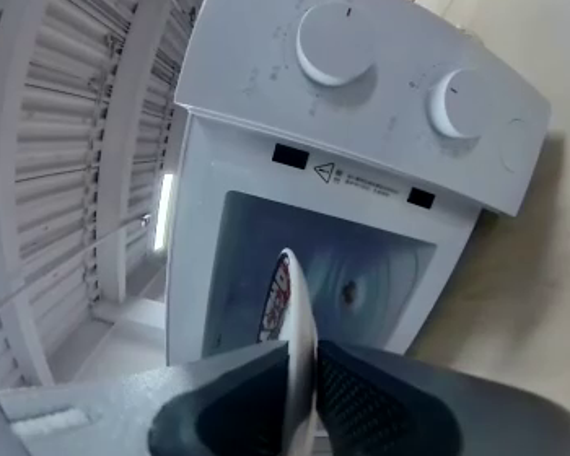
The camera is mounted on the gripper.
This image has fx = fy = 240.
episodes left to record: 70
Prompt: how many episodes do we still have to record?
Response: There are 70 episodes left to record.

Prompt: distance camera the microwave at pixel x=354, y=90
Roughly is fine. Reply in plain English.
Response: 4 inches or so.

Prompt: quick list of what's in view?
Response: microwave, gripper fingers, thin white printed item, ceiling light

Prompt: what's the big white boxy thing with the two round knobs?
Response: It's a microwave.

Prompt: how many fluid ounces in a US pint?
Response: 16 fluid ounces

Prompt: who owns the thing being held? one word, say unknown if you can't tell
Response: Unknown

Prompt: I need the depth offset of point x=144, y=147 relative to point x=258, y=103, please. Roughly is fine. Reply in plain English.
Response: Point x=144, y=147 sits 127 inches further back.

